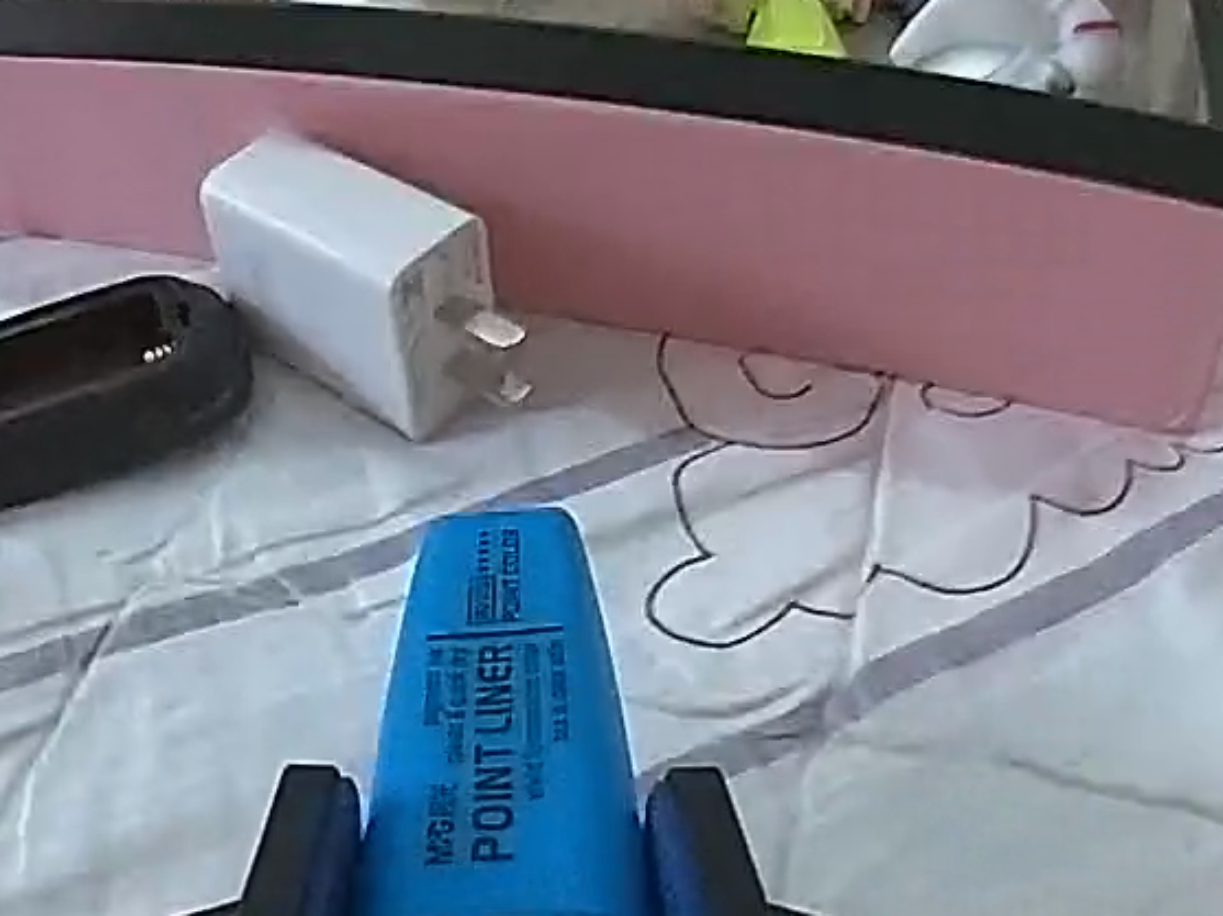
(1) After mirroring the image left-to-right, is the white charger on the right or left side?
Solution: Right
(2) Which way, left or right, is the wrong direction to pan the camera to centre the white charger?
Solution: Right
